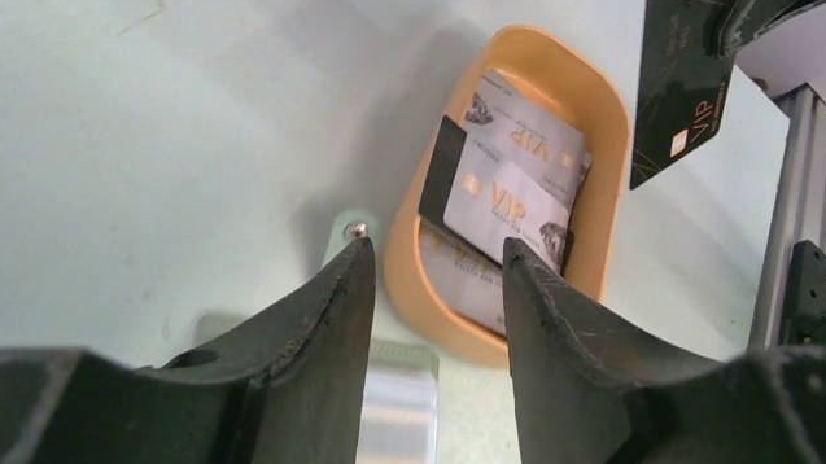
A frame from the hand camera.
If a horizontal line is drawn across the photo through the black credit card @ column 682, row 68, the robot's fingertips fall below it.
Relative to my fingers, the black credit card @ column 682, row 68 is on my right.
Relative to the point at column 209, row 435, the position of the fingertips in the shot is higher.
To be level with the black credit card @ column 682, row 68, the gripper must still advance 7.5 cm.
